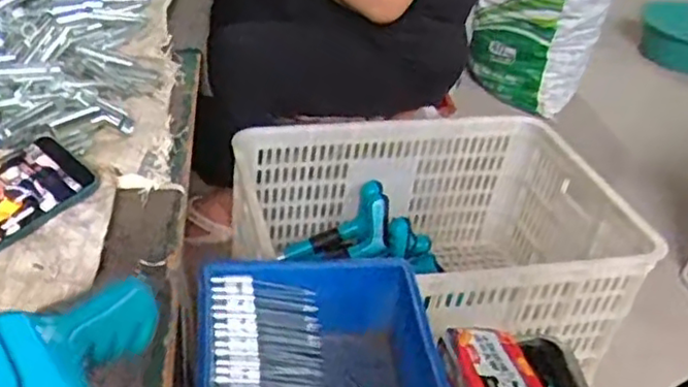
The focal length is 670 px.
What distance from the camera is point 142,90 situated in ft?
2.46

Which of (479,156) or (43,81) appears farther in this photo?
(479,156)

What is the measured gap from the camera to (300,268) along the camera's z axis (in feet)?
2.77

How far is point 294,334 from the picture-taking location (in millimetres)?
827

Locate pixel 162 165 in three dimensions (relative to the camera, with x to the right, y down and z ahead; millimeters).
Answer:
(-174, -27, 629)

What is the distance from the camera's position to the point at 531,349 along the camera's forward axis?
0.90 m

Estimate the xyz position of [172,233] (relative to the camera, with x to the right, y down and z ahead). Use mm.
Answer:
(-147, 35, 567)

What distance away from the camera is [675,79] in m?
2.23

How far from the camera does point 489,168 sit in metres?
1.43

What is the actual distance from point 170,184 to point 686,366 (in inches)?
41.76

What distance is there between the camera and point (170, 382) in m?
0.46

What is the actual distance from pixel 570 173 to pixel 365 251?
1.284 ft

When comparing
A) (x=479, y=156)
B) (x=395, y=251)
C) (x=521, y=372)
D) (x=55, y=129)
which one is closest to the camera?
(x=55, y=129)

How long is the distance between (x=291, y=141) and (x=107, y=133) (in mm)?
586

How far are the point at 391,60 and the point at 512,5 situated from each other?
728 millimetres

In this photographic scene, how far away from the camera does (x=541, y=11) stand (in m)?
1.89

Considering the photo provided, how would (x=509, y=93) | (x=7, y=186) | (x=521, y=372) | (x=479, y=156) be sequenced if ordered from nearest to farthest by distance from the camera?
(x=7, y=186) → (x=521, y=372) → (x=479, y=156) → (x=509, y=93)

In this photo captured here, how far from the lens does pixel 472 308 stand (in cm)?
101.7

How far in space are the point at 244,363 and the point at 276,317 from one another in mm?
71

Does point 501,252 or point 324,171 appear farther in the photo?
point 501,252

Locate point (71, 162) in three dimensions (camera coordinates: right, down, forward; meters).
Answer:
(-0.246, -0.028, 0.584)

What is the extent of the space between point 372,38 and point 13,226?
2.820 ft

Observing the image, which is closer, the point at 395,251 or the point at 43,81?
the point at 43,81
